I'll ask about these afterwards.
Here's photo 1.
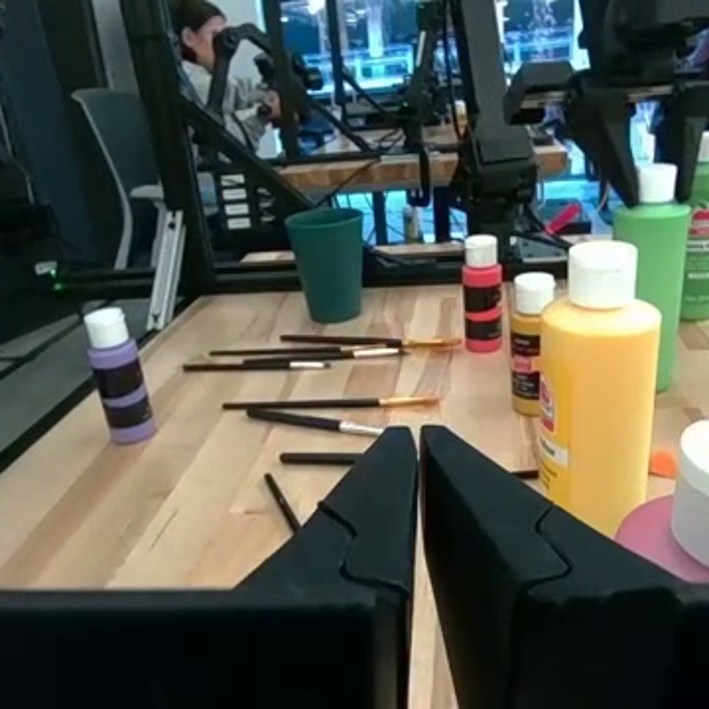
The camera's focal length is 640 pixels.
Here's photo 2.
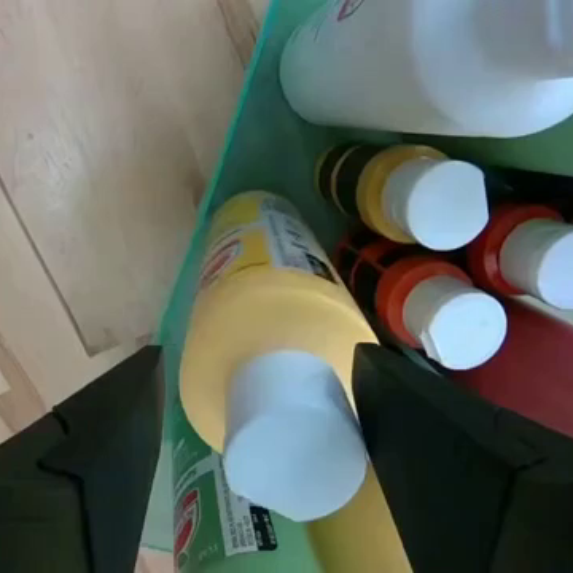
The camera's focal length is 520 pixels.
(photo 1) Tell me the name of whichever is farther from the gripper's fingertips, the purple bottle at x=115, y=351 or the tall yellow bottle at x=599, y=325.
the purple bottle
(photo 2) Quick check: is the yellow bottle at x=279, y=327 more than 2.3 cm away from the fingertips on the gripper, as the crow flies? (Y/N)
N
